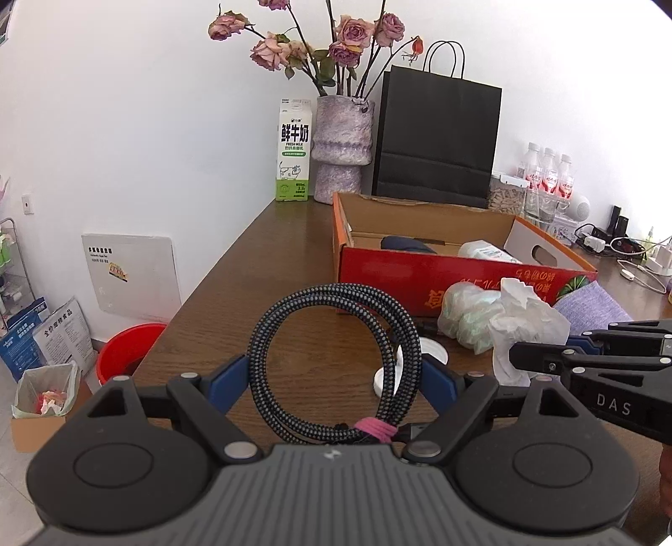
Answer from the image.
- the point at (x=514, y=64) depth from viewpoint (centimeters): 56.8
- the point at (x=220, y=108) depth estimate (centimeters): 68.2
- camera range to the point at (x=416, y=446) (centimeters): 6.0
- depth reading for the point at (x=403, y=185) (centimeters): 64.5
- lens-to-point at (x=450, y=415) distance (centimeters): 7.2
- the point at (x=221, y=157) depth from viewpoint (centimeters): 74.4
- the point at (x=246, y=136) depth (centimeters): 71.6
